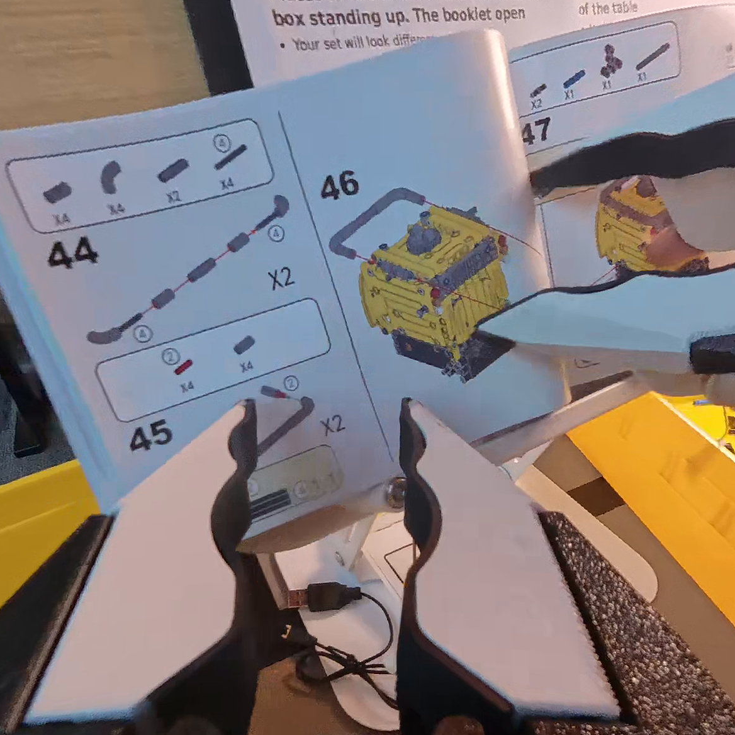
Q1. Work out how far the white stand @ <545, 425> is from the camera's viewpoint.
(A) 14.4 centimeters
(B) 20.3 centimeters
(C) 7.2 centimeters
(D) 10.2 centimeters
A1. B

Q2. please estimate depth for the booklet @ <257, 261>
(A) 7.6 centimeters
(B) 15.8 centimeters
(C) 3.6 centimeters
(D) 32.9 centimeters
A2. B

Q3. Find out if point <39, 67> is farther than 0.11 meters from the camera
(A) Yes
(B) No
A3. A

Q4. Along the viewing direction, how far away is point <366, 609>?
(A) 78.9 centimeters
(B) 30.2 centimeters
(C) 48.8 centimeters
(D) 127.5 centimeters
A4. B

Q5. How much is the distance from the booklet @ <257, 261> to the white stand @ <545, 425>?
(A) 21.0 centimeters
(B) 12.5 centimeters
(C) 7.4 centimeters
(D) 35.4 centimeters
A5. B

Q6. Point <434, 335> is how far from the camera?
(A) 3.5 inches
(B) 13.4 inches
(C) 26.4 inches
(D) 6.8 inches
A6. D

